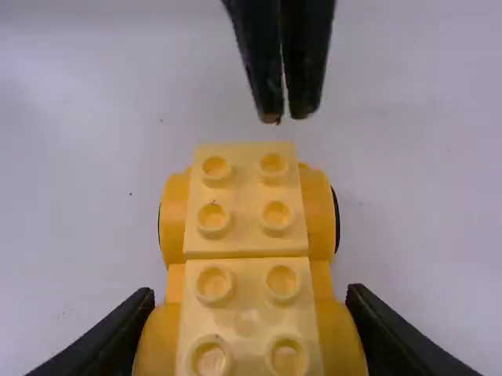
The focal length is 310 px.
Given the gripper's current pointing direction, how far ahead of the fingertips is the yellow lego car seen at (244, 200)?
Around 0.8 cm
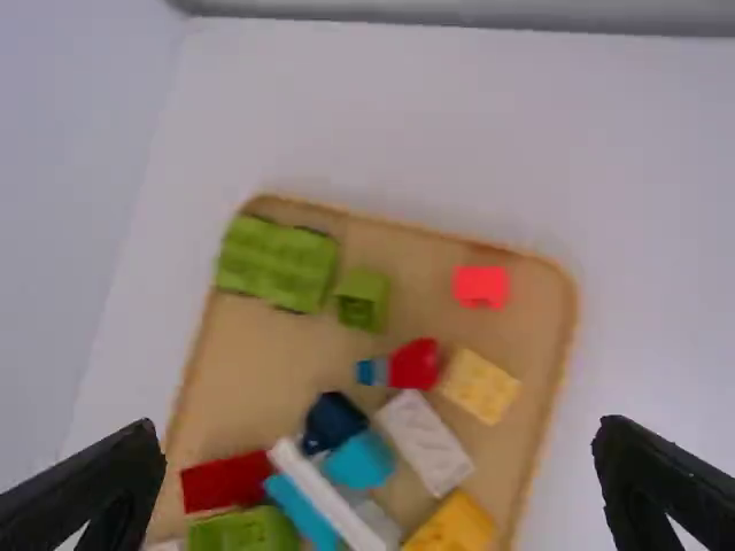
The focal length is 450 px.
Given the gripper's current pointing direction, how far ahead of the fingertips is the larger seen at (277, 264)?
Around 22.9 cm
